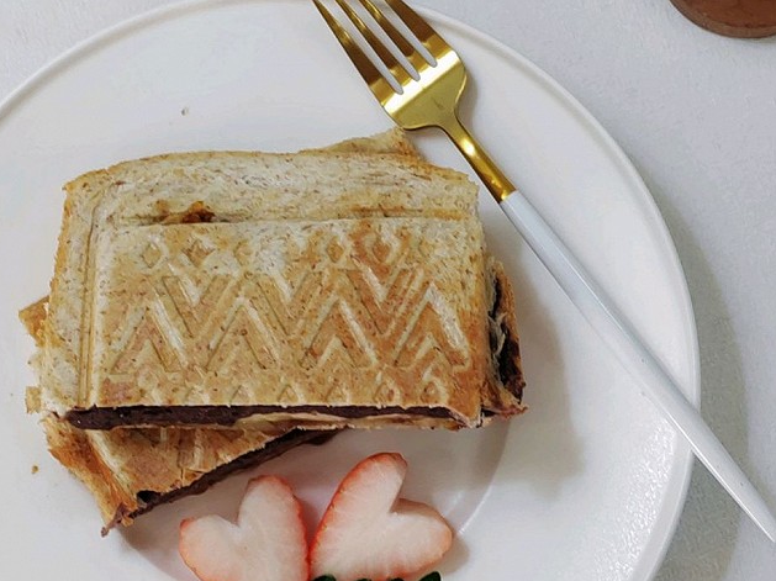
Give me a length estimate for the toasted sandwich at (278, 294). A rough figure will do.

About 13 centimeters

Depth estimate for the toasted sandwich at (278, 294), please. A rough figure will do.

About 51 centimeters

